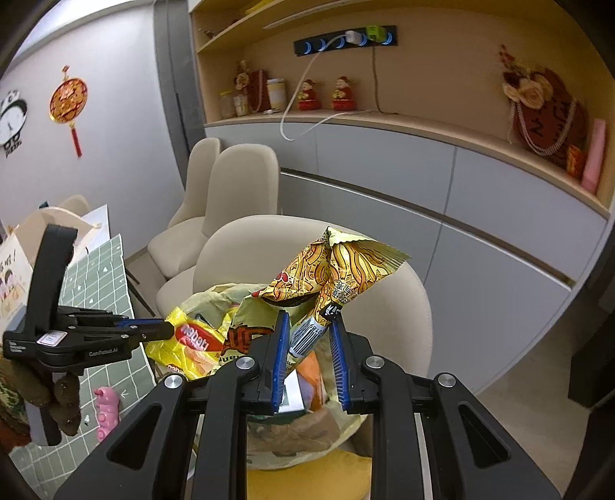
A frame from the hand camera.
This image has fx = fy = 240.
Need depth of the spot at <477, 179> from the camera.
~0.40 m
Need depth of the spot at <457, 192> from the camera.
~0.45 m
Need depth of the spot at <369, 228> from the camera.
~0.70 m
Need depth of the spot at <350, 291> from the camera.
~0.11 m
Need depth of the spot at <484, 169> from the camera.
~0.37 m
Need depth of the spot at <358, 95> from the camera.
~0.74 m
